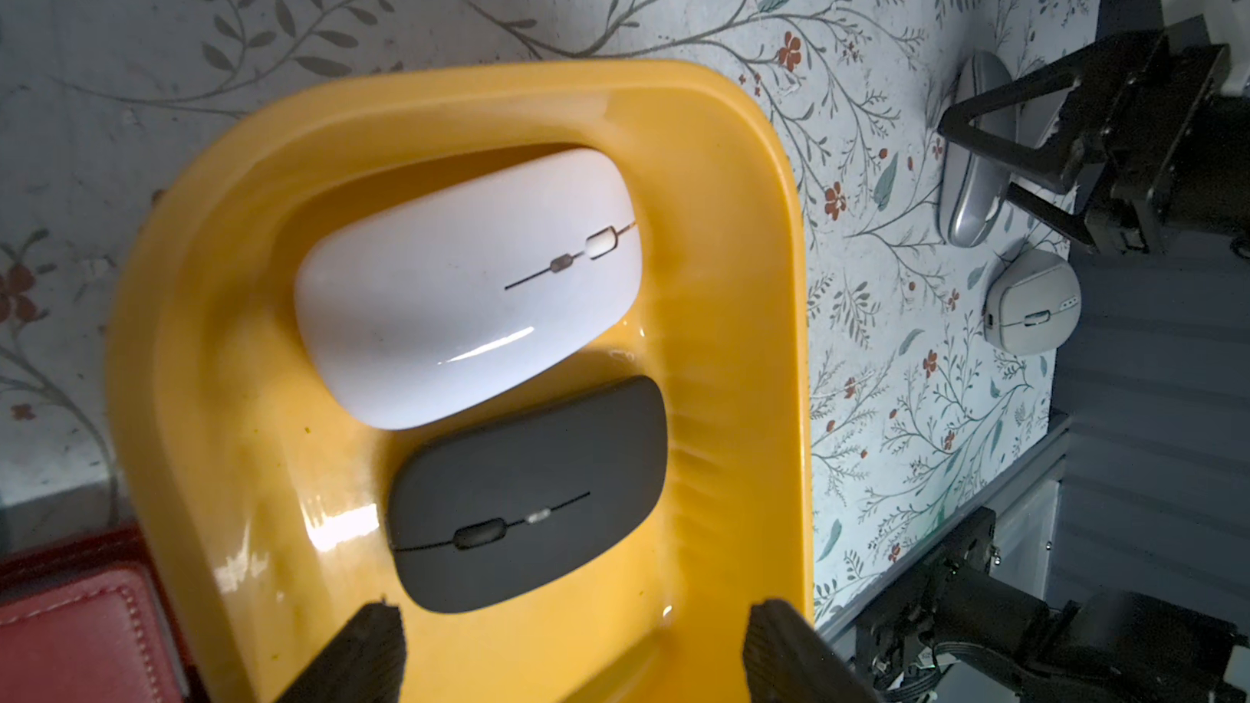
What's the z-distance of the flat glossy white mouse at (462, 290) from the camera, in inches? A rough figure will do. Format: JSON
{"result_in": 5}
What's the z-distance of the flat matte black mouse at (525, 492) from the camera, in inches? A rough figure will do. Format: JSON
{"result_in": 6}
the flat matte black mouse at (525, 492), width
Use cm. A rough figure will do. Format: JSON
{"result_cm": 6}
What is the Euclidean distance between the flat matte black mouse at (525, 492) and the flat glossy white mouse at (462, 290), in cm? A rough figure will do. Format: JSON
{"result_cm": 6}
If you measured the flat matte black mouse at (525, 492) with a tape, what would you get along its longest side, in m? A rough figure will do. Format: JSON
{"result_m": 0.10}
